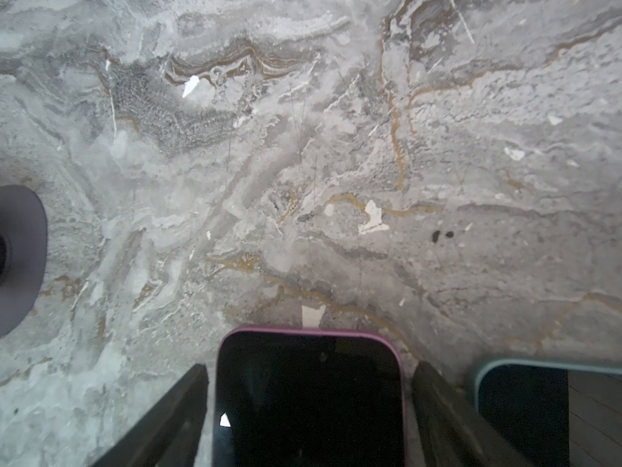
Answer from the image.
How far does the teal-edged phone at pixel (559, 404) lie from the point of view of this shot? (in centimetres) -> About 8.2 centimetres.
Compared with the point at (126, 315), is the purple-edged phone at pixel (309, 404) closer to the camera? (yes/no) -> yes
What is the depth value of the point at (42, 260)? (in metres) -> I'd say 0.142 metres.
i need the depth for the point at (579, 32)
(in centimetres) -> That's 10.6 centimetres.
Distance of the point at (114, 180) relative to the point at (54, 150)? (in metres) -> ~0.051 metres
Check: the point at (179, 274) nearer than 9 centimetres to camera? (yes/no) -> no
